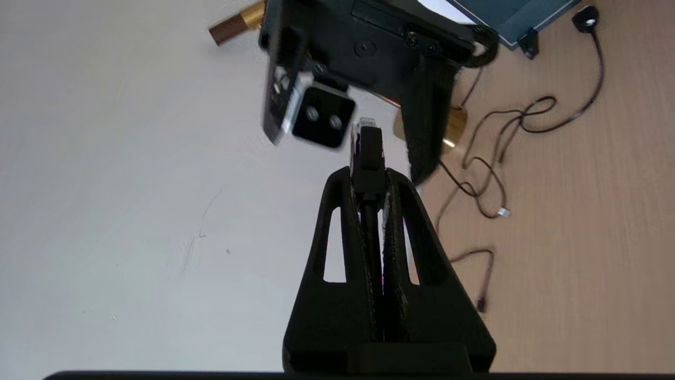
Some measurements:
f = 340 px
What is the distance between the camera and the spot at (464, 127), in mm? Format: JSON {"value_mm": 690}
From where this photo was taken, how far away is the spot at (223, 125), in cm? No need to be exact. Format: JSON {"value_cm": 62}
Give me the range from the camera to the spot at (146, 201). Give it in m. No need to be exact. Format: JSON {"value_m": 0.52}
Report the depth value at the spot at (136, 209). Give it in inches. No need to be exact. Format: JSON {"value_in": 20}
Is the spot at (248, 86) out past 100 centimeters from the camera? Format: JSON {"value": false}
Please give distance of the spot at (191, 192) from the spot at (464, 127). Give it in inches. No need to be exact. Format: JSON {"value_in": 21}
